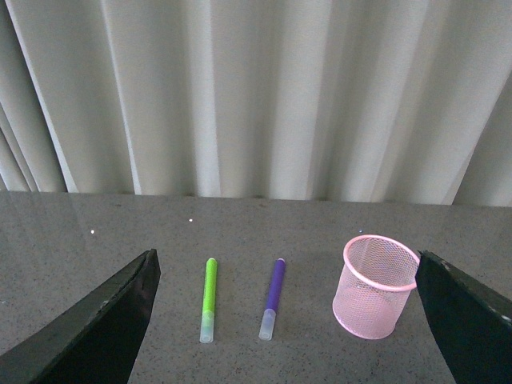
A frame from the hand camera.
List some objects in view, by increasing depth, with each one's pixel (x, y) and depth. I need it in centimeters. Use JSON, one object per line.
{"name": "green marker", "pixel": [206, 334], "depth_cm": 38.1}
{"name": "purple marker", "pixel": [266, 328], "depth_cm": 39.0}
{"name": "pink mesh pen holder", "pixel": [377, 280], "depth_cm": 42.8}
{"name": "white curtain", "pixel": [354, 100], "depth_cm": 58.5}

